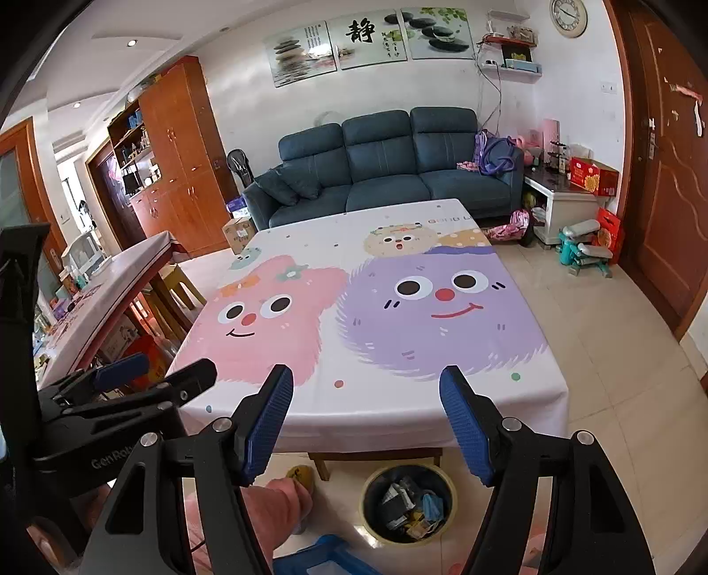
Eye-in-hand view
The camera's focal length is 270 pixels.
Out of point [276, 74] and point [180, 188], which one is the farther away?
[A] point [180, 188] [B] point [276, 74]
[A]
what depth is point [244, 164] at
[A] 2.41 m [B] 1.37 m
[A]
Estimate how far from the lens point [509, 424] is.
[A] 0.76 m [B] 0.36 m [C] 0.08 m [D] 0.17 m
[C]
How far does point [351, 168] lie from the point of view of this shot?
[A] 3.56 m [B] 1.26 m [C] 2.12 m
[C]
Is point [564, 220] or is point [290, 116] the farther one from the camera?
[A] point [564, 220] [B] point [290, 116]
[B]
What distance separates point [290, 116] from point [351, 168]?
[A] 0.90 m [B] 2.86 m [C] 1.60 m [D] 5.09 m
[A]
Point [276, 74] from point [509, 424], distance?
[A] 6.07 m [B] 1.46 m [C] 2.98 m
[C]
